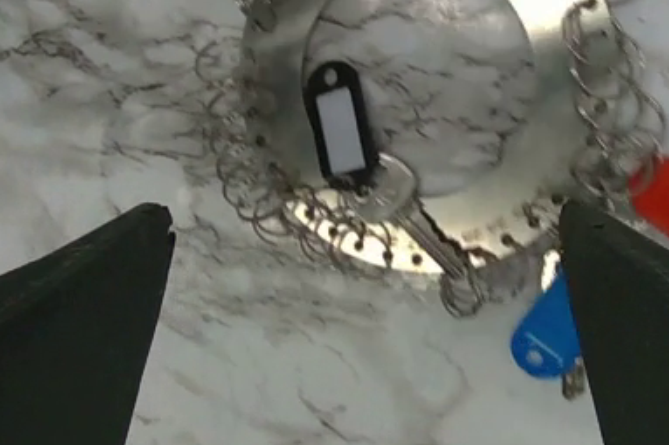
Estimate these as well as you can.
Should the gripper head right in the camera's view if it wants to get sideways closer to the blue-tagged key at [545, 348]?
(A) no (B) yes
B

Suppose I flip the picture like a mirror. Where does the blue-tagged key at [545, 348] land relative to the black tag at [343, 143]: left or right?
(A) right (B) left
B

